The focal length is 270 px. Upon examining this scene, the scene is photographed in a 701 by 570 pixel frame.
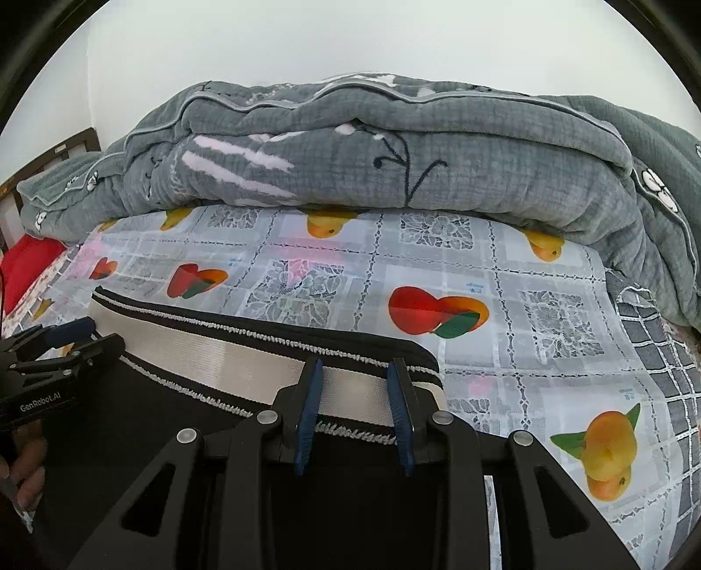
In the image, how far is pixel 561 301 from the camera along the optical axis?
20.6cm

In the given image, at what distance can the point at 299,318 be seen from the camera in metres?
0.210

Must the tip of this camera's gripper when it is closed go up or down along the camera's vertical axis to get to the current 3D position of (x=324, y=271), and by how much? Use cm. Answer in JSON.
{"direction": "up", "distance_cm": 6.2}

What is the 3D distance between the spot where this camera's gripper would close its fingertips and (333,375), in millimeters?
12

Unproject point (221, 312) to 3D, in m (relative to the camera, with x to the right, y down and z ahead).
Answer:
(-0.118, 0.013, 0.217)

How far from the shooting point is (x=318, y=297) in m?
0.227

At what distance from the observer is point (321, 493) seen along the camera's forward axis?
89 mm

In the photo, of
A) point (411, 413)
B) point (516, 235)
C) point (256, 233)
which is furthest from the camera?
point (256, 233)

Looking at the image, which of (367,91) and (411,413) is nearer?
(411,413)

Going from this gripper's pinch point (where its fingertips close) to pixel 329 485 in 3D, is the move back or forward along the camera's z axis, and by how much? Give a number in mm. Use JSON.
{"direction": "back", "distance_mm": 37}

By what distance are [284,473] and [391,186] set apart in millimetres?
246

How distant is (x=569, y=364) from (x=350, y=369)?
0.173 m

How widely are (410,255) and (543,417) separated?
186mm

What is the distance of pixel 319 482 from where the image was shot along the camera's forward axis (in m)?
0.093

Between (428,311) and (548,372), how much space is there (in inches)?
4.27

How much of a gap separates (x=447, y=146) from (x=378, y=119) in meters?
0.072

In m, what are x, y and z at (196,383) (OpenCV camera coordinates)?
(-0.088, 0.047, 0.125)

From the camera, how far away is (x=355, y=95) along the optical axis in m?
0.225

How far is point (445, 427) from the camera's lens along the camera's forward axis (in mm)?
74

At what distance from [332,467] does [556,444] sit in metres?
0.133

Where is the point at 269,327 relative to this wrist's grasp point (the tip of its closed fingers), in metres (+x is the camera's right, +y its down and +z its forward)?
(-0.049, -0.020, 0.016)

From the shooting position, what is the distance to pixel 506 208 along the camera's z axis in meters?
0.237

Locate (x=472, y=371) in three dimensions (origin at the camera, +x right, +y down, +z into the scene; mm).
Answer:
(78, 49, 166)

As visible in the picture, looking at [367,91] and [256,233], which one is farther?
[256,233]

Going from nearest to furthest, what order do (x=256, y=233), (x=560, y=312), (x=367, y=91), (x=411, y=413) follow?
(x=411, y=413), (x=560, y=312), (x=367, y=91), (x=256, y=233)

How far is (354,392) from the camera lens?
0.397ft

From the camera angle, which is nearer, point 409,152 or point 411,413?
point 411,413
